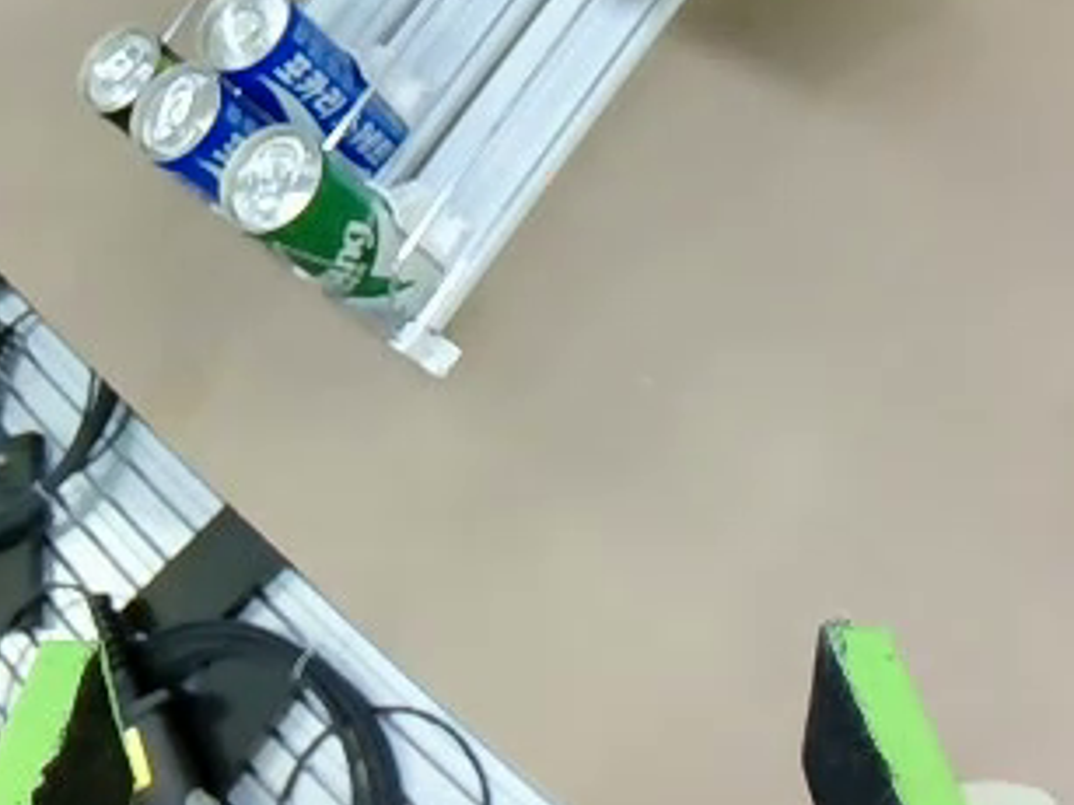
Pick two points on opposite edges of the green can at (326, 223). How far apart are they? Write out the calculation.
Physical size ≈ 4.9 cm
Endpoints: (295, 262), (364, 178)
Size in the image = √((364 − 295)² + (262 − 178)²) = 109 px
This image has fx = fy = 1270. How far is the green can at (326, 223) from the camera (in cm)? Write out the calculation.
Depth = focal length × physical size ÷ size in the image = 1270 × 4.9 ÷ 109 = 57.1 cm
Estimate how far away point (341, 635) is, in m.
0.78
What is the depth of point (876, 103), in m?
0.61
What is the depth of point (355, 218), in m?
0.58
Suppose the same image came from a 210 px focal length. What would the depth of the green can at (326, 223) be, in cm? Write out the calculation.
Depth = focal length × physical size ÷ size in the image = 210 × 4.9 ÷ 109 = 9.4 cm
